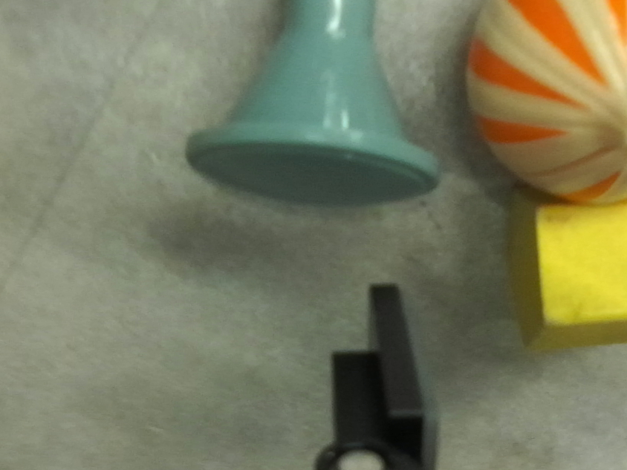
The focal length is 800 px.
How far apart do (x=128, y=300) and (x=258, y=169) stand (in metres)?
0.073

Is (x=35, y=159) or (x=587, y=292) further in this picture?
(x=35, y=159)

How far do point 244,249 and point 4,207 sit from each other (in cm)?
5.9

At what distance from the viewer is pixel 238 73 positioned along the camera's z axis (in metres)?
0.181

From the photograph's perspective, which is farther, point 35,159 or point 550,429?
point 550,429

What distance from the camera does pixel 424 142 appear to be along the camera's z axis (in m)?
0.189

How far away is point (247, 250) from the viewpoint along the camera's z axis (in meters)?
0.205

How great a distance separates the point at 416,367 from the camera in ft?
0.407

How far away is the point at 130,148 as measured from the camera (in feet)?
0.626

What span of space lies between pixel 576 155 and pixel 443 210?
0.181 ft

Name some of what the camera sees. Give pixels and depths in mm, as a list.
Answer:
- yellow block [626, 279]: 167 mm

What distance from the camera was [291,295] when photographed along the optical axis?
21.2 centimetres

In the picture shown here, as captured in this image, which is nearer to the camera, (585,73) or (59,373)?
(585,73)

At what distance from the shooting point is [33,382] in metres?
0.228

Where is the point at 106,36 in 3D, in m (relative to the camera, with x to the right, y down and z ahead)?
(-0.044, -0.042, 0.177)

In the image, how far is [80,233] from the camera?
203 mm

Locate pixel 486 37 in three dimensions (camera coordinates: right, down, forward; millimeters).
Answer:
(32, -37, 152)

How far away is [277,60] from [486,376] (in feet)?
0.381
